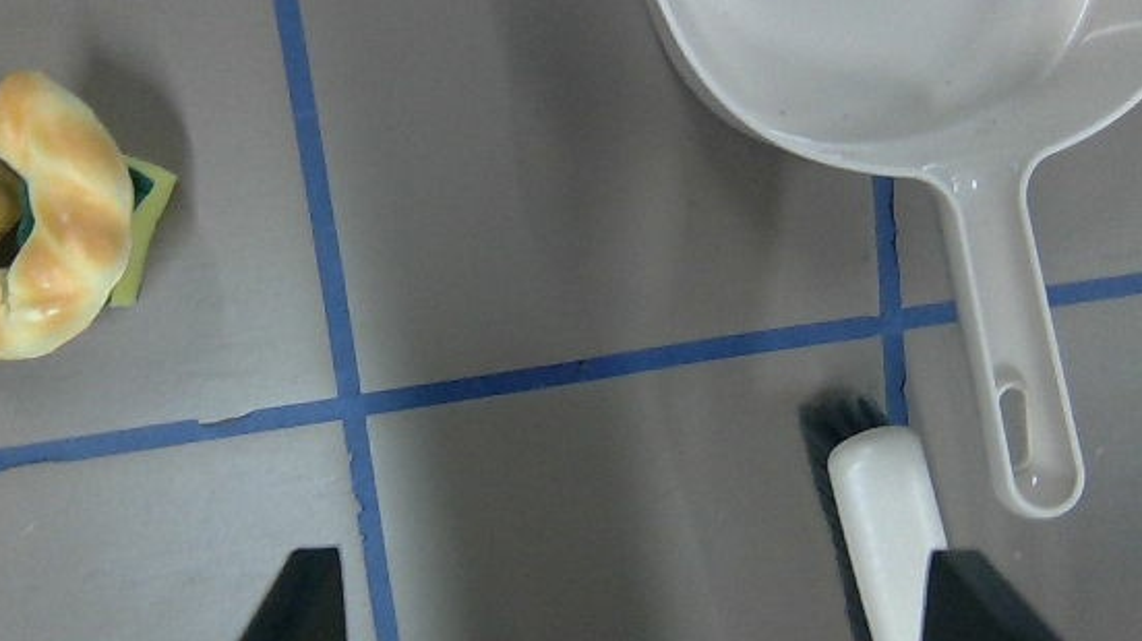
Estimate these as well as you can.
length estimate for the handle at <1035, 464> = 127 mm
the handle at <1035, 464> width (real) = 32 mm
